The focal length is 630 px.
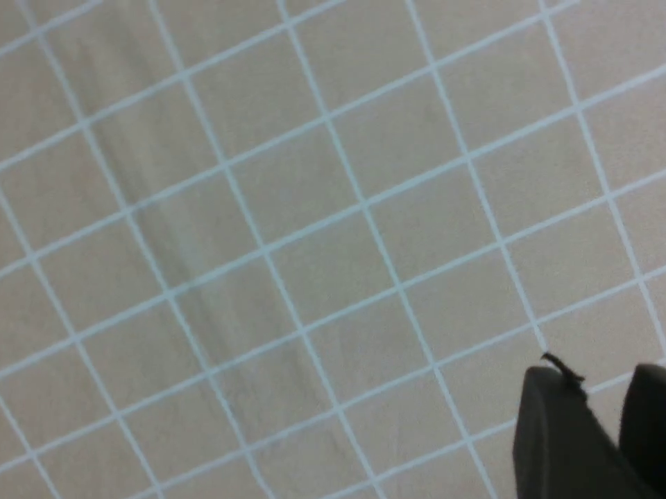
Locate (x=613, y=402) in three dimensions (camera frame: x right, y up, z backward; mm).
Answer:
(126, -69, -277)

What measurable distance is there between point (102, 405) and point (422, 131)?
18.8 centimetres

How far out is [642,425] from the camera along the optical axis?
103 mm

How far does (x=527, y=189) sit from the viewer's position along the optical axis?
26.3 centimetres

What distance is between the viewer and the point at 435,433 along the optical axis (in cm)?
28.3

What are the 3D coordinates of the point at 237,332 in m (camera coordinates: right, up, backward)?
(-0.042, -0.037, -0.279)

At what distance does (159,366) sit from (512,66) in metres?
0.200

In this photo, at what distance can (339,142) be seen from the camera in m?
0.263

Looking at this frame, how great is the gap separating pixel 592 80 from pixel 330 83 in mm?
107

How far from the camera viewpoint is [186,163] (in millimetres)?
268

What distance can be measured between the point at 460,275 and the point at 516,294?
26mm

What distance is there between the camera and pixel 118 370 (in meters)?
0.285

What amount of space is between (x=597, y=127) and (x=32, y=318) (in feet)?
0.841

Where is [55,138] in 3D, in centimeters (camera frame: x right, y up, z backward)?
(-11.6, 4.6, -26.9)

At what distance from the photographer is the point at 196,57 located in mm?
261

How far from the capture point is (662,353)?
0.272 m

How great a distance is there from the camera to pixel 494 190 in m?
0.263

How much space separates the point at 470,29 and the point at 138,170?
0.149 meters
